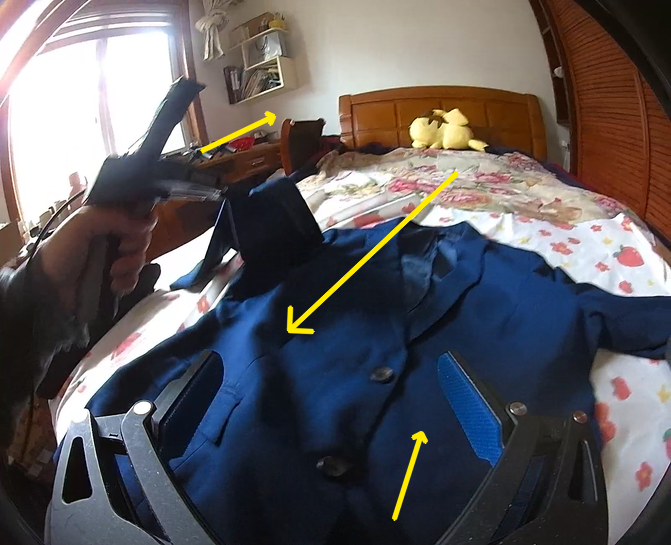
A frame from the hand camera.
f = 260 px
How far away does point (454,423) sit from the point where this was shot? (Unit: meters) Roughly 0.153 m
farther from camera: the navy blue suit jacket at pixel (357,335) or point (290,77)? Point (290,77)
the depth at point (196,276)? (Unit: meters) Roughly 0.408 m
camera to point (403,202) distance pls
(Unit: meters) Roughly 0.610 m
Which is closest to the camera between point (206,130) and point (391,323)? Point (391,323)
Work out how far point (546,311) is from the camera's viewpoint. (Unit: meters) Roughly 0.199 m
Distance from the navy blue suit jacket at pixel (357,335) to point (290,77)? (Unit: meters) Roughly 1.966 m
